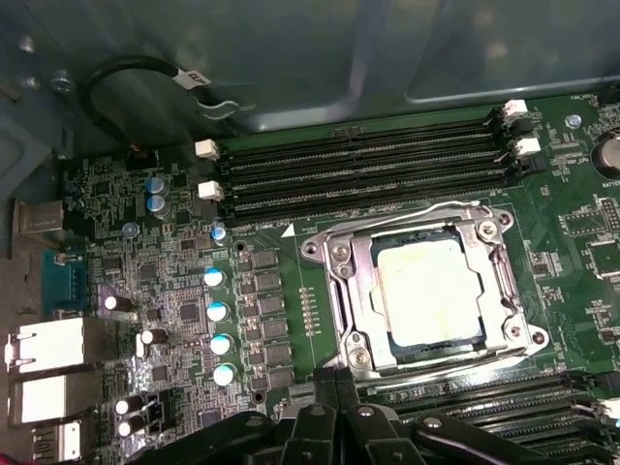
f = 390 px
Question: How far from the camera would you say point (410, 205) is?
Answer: 0.184 m.

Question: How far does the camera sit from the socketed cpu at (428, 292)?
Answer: 0.167 m.

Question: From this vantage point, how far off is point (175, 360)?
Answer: 0.165 m.

